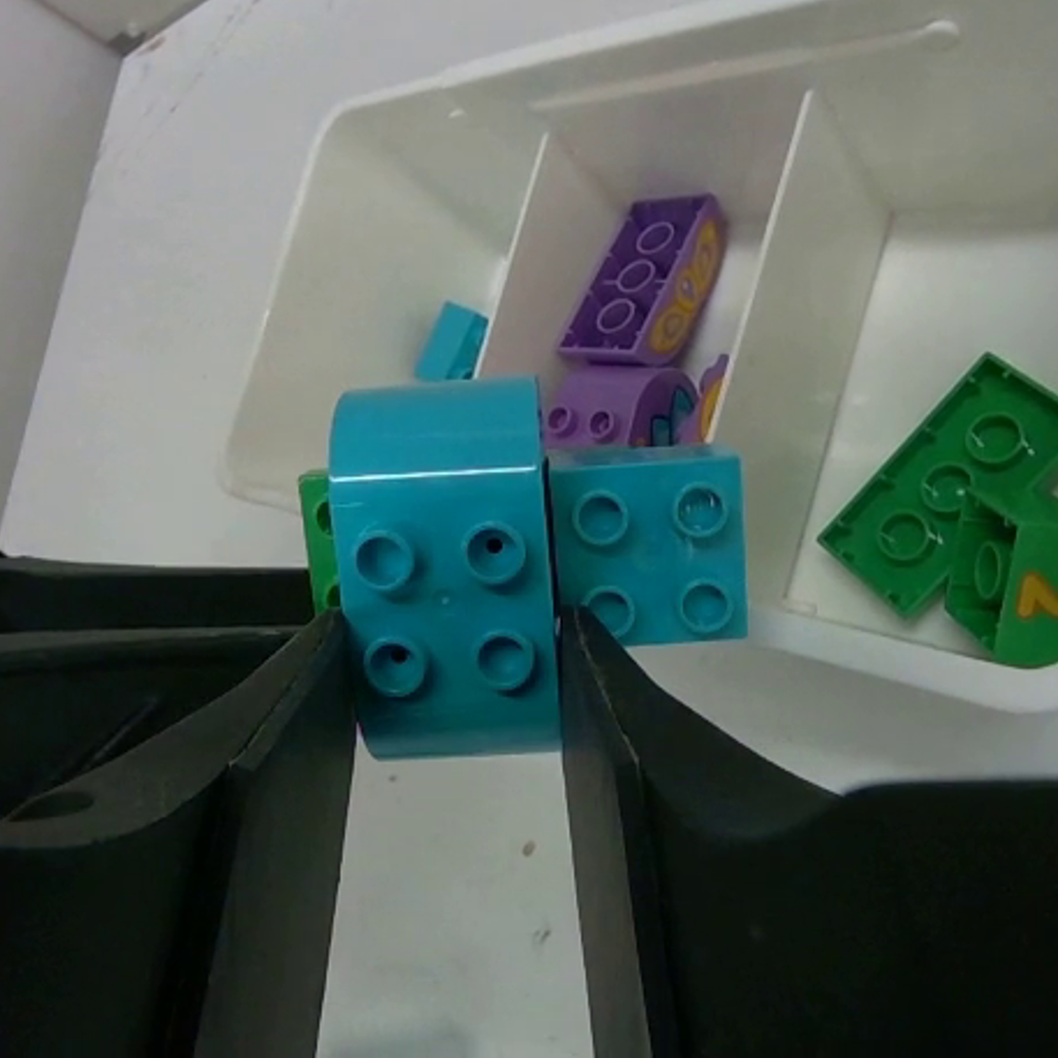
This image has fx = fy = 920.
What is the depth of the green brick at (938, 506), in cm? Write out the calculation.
Physical size ~ 6.3 cm
Edges: (868, 584), (1046, 389)
Size in pixels = sqrt((1046 - 868)**2 + (584 - 389)**2) = 264 px
Depth = focal length * physical size / size in pixels = 920 * 6.3 / 264 = 22.0 cm
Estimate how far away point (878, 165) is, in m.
0.241
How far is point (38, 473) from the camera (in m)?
0.650
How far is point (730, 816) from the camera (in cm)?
6.8
